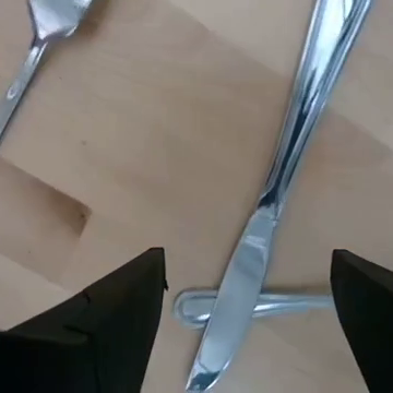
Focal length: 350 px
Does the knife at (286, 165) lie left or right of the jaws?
right
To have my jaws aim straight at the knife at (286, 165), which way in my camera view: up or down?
up
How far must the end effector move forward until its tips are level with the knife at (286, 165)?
4.9 centimetres
